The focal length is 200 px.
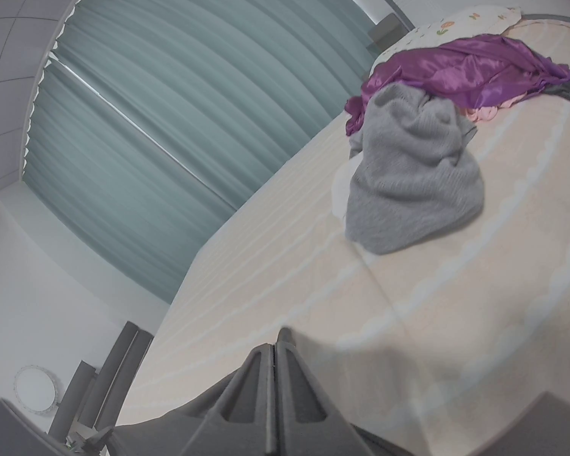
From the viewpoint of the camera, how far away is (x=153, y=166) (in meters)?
1.366

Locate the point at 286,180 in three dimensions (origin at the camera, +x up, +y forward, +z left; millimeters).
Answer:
(182, 744, -6)

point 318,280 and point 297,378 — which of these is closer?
point 297,378

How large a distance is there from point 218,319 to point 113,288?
2315 millimetres

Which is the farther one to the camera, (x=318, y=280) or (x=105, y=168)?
(x=105, y=168)

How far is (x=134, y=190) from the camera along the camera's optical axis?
4.721 ft

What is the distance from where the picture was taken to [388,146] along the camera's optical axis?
18.4 centimetres

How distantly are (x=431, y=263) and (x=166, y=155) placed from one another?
1.690 metres

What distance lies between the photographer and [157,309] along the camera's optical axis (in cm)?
204.2

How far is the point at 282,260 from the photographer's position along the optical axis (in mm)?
359

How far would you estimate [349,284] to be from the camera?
0.697 ft

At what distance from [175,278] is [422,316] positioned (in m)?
2.314

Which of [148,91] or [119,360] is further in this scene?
[119,360]

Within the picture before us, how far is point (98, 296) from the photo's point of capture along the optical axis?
150.7 cm

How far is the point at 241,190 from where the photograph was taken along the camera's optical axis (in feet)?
4.879

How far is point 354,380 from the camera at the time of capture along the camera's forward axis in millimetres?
132

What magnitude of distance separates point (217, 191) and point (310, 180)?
3.729 feet

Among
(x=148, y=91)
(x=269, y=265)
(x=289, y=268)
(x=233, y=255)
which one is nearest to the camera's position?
(x=289, y=268)

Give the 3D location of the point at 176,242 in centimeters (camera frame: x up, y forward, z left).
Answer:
(-12.3, 171.5, 103.2)

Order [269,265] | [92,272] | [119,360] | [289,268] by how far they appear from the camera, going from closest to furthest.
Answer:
[289,268] < [269,265] < [119,360] < [92,272]

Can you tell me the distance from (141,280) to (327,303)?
8.307ft

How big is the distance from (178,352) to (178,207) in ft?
4.592

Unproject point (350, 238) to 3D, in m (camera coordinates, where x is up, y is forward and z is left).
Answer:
(-0.013, 0.256, -0.088)
